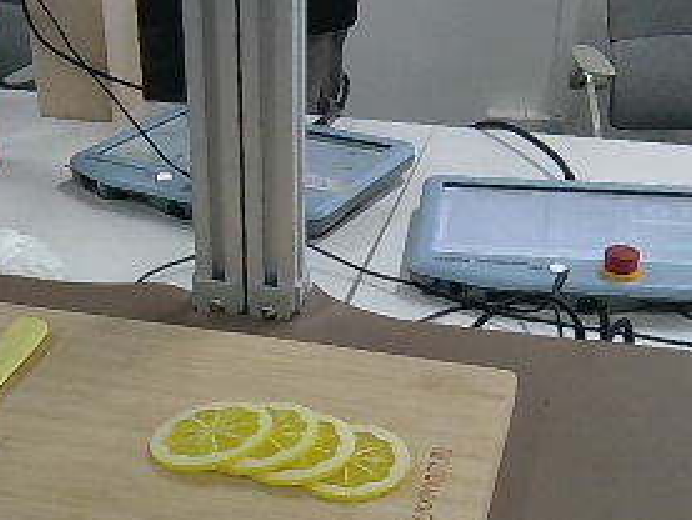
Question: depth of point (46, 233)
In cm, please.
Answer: It's about 108.0 centimeters away.

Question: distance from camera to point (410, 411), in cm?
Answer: Point (410, 411) sits about 58.6 centimeters away.

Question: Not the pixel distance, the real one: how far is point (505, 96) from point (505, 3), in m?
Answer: Estimated: 0.201 meters.

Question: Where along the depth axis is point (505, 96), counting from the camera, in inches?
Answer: 102.2 inches, roughly.

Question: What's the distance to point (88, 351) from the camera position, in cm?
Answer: Roughly 63.8 centimeters from the viewpoint.

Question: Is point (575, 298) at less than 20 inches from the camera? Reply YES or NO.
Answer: NO.

